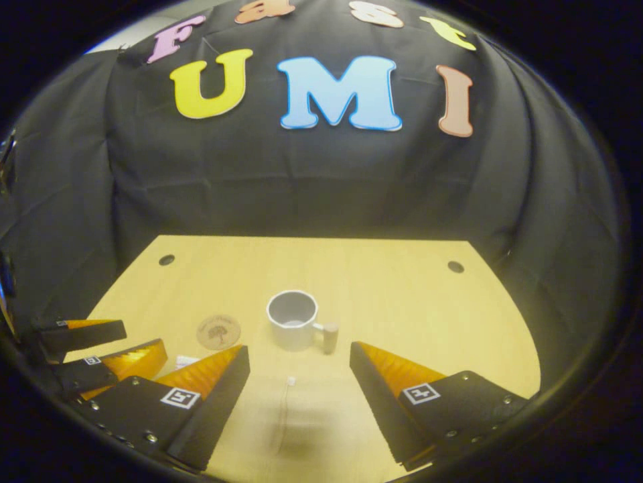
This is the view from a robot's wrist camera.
Looking at the cup at (293,318) and pixel (406,267), the camera sits closer to the cup at (293,318).
Seen from the camera, pixel (292,218) lies at a depth of 685 mm.
The coaster at (219,332) appears at a camera distance of 322 mm.
Of pixel (335,402) and pixel (449,182), the one sitting further away is pixel (449,182).
Of pixel (179,154) and pixel (432,303), the lower depth value goes to pixel (432,303).
In this image, the depth of pixel (459,164) is roughly 549 mm.
